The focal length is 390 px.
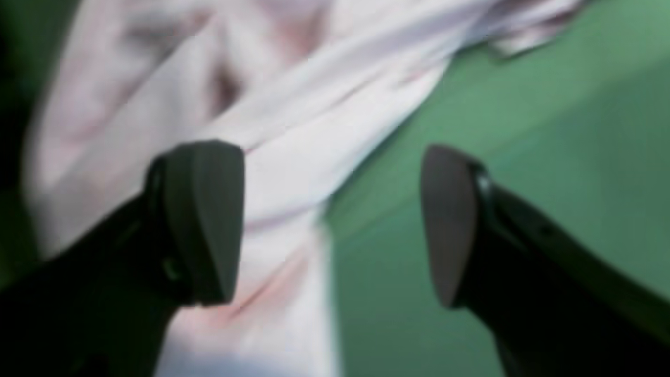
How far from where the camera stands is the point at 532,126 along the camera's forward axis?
27.0 cm

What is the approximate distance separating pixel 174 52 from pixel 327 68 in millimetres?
95

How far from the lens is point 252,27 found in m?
0.253

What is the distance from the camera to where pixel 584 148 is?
0.272 meters

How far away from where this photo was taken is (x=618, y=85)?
0.942 ft

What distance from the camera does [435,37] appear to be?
27.0cm

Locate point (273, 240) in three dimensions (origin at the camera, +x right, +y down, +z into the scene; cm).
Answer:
(-3.7, 3.1, 22.6)

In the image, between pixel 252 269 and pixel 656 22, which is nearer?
pixel 252 269

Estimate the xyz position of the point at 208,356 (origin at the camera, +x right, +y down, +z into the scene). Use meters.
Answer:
(-0.069, 0.091, 0.206)

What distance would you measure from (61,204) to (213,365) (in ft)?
0.405

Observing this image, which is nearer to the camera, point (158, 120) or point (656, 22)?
point (158, 120)

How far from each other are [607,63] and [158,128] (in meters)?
0.318

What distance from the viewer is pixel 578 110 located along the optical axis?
0.278 m

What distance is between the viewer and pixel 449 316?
0.234 meters

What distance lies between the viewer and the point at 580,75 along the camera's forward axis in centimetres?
28.4

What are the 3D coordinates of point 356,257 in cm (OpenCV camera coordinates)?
(1.3, 4.2, 23.4)

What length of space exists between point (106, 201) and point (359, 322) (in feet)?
0.530

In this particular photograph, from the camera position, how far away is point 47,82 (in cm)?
23.6

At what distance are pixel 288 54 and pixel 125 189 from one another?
13.0cm

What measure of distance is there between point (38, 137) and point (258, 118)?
127mm
